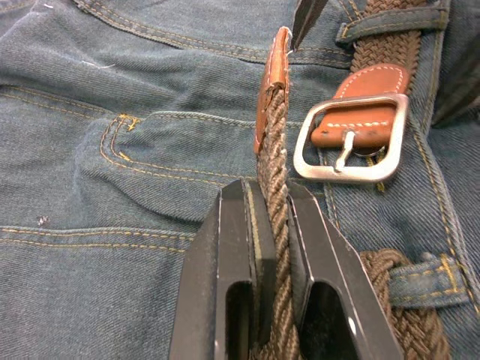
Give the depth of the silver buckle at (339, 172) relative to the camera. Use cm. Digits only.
10.4
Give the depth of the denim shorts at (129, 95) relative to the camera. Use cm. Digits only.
15.2
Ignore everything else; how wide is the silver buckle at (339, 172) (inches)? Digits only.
1.5
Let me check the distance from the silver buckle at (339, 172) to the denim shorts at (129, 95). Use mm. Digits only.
111
